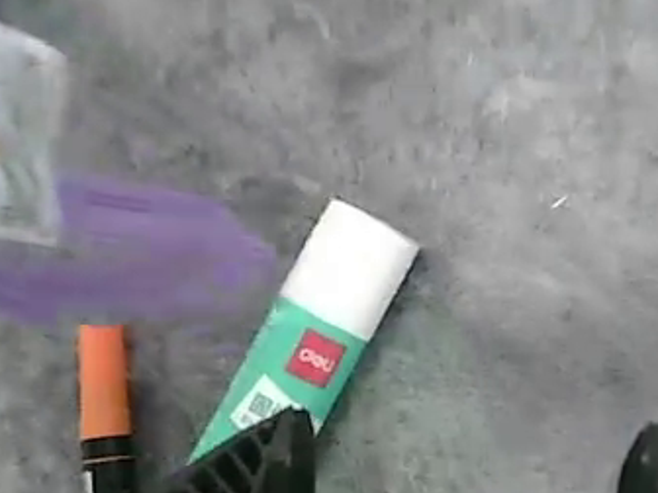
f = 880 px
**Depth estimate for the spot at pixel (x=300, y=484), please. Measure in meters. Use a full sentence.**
From where the picture was taken, the spot at pixel (x=300, y=484) is about 0.119 meters away.

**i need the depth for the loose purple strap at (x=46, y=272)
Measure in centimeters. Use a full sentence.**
Looking through the camera, the loose purple strap at (x=46, y=272) is about 21.5 centimeters away.

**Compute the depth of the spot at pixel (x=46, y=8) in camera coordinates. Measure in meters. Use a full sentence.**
The estimated depth of the spot at pixel (x=46, y=8) from the camera is 0.237 meters.

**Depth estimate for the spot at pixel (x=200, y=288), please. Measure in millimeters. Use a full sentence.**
The spot at pixel (x=200, y=288) appears at a camera distance of 200 millimeters.

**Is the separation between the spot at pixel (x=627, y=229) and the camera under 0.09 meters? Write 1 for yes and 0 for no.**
0

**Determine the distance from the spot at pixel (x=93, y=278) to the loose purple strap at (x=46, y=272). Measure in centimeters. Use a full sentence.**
distance from the spot at pixel (x=93, y=278) to the loose purple strap at (x=46, y=272) is roughly 1.3 centimeters

